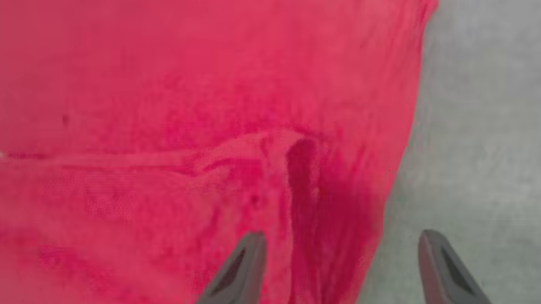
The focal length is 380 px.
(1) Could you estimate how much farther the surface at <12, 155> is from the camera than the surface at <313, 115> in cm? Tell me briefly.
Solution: Around 4.2 cm, I think.
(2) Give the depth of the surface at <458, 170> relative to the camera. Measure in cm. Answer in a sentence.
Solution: It's 15.7 cm away.
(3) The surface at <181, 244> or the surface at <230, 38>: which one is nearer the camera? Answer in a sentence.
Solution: The surface at <181, 244> is nearer the lens.
